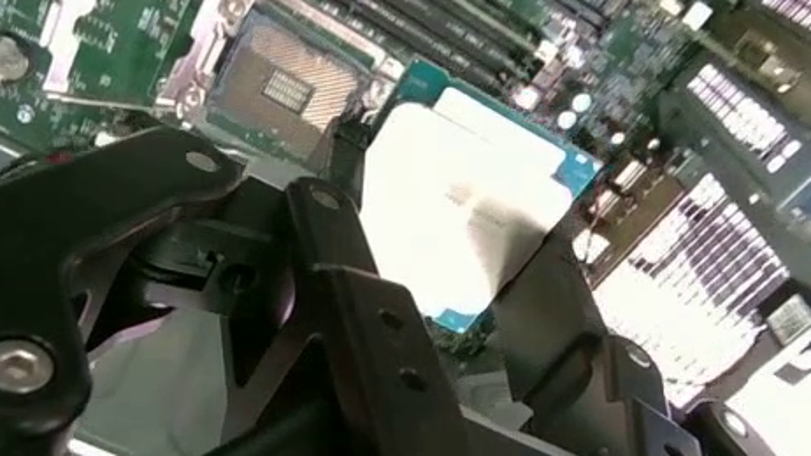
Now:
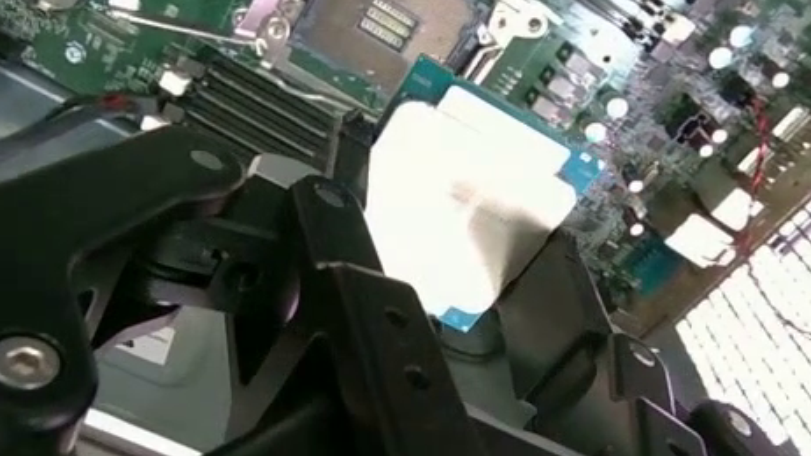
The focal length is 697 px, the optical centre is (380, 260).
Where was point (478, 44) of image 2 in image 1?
[363, 108]
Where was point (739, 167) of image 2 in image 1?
[591, 210]
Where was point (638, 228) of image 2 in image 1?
hidden
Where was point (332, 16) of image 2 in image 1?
[240, 85]
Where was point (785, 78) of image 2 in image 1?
[622, 136]
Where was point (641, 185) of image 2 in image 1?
hidden
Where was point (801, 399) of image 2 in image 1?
hidden
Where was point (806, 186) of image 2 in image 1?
[641, 227]
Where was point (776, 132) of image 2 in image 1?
[618, 181]
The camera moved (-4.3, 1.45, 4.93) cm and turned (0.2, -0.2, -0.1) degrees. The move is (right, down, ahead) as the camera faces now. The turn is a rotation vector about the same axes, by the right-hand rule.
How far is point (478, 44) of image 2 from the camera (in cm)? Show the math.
Same point in image 1: (363, 108)
Lens distortion: small
Corrected for the turn = (363, 108) rotated by (-0.2, 0.2, 0.1) degrees = (366, 111)
Shift in x = 366 - 478 = -112 px
Pixels from centre = 366 - 380 = -14 px
Depth = (focal length · move right - pixels from centre · move ahead) / shift = (697 · (-4.3) - (-14) · 4.93) / (-112) = (-2997.1 - (-69.02)) / (-112) = -2928.08 / (-112) = 26.1 cm
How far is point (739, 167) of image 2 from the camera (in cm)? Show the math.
Same point in image 1: (591, 210)
Lens distortion: small
Corrected for the turn = (591, 210) rotated by (-0.2, 0.2, 0.1) degrees = (594, 213)
Shift in x = 594 - 739 = -145 px
Pixels from centre = 594 - 380 = 214 px
Depth = (focal length · move right - pixels from centre · move ahead) / shift = (697 · (-4.3) - 214 · 4.93) / (-145) = (-2997.1 - 1055.02) / (-145) = -4052.12 / (-145) = 27.9 cm
